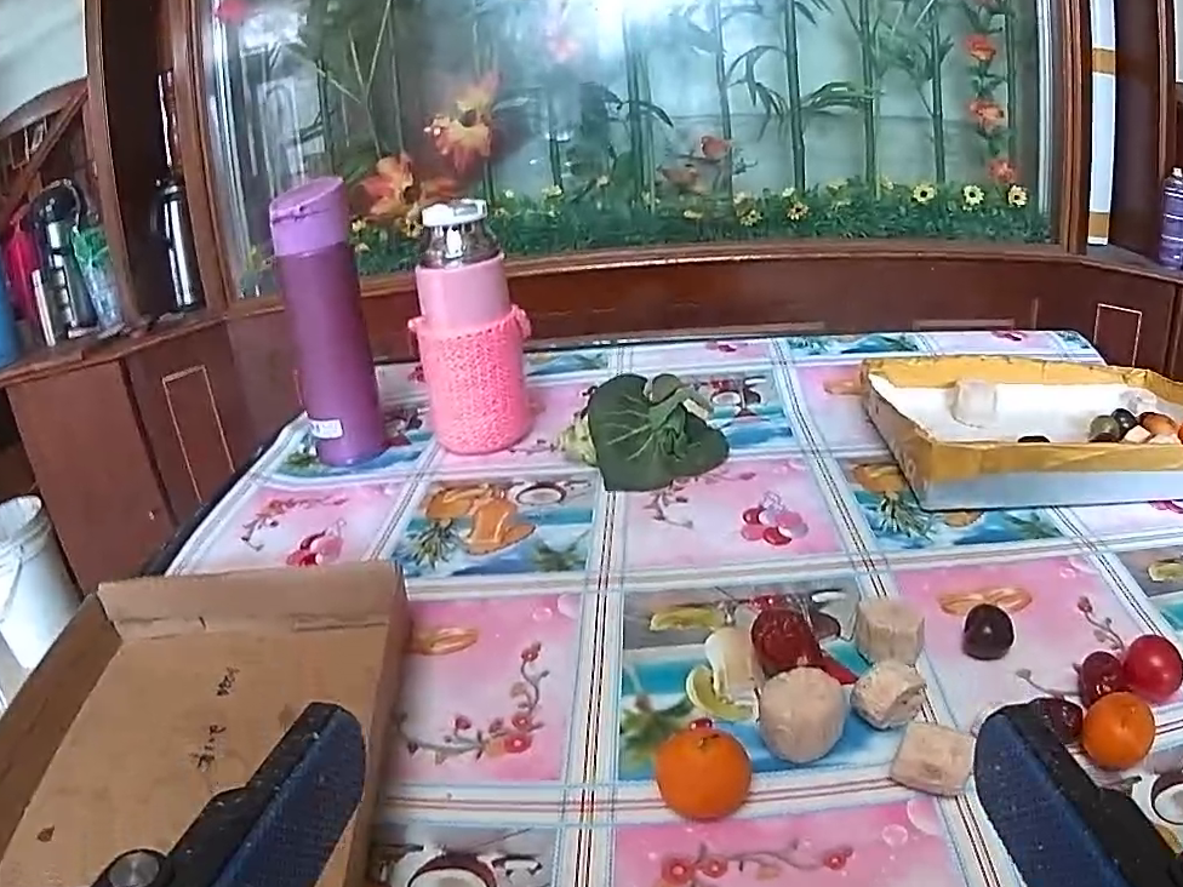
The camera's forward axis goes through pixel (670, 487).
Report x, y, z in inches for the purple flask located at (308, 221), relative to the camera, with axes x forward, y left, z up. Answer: [18.5, 10.4, 7.8]
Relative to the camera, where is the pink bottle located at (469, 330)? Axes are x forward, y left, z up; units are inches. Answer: [20.2, 5.7, 4.6]
